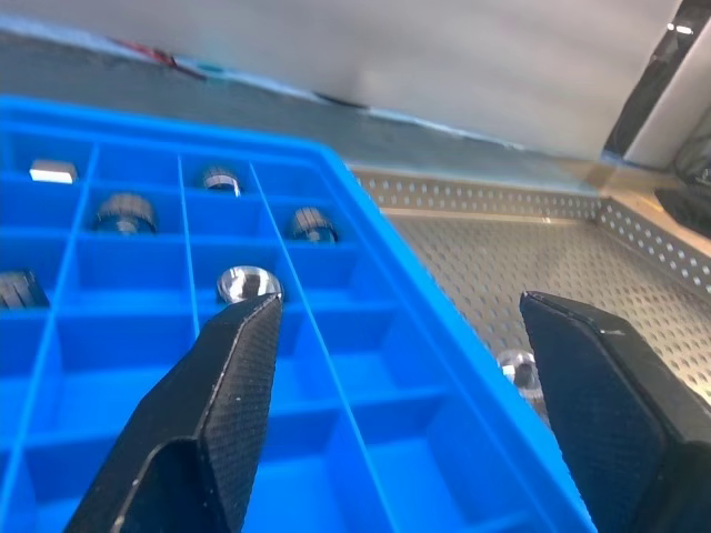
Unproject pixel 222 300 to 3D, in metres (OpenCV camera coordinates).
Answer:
(-0.066, 0.015, 0.214)

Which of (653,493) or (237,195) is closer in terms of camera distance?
(653,493)

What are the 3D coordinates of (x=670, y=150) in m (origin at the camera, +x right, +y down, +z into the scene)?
(0.726, -0.279, 0.994)

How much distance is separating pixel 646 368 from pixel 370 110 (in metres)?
0.690

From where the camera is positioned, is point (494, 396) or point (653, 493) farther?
point (494, 396)

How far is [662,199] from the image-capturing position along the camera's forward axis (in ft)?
2.604

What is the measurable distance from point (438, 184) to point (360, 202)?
192 mm

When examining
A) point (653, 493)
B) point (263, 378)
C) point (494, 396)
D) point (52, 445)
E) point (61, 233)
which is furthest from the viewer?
point (61, 233)

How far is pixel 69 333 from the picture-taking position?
16.5 centimetres

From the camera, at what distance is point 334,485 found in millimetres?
167

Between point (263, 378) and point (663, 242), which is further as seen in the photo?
point (663, 242)

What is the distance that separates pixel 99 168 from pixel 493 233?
355mm

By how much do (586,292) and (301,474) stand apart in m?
0.332

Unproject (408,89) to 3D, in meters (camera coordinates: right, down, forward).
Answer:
(0.083, -0.291, 0.694)

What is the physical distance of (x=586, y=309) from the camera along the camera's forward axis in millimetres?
86

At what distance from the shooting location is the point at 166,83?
0.541 m

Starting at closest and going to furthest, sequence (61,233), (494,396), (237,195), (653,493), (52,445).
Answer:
(653,493)
(52,445)
(494,396)
(61,233)
(237,195)

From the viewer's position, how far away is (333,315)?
216mm

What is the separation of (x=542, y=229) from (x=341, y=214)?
0.313 metres

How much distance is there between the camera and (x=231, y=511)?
0.069 metres

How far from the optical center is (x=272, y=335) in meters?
0.098

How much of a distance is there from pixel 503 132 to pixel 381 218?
2.034ft

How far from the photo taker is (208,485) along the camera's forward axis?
0.206 ft
